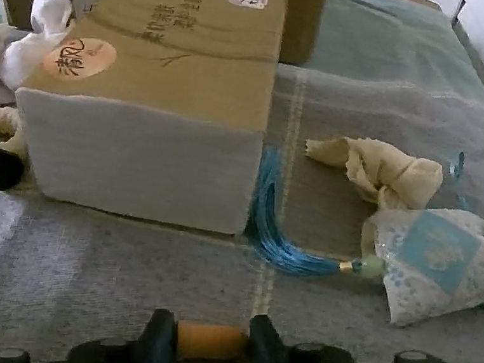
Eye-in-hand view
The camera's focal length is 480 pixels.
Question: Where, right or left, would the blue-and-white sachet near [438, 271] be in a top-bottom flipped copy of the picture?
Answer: right

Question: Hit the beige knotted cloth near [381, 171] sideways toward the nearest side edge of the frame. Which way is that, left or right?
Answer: right

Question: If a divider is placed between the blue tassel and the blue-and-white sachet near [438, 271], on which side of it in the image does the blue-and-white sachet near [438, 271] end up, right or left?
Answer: right

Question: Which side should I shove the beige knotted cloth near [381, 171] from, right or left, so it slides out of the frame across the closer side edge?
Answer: left

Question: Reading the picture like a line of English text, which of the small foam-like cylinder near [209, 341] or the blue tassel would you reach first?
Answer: the small foam-like cylinder

